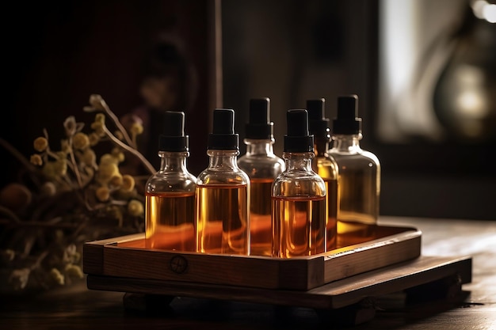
- grip width for the clear glass bottle seen at (x=260, y=173): 1.2 inches
- grip width for the black bottle cap seen at (x=298, y=132): 0.8 inches
- larger_object the clear glass bottle seen at (x=260, y=173) or the black bottle cap seen at (x=298, y=132): the clear glass bottle
- the black dropper cap seen at (x=318, y=119) observed depth: 41.5 inches
- the black dropper cap seen at (x=318, y=119) span: 1.2 inches
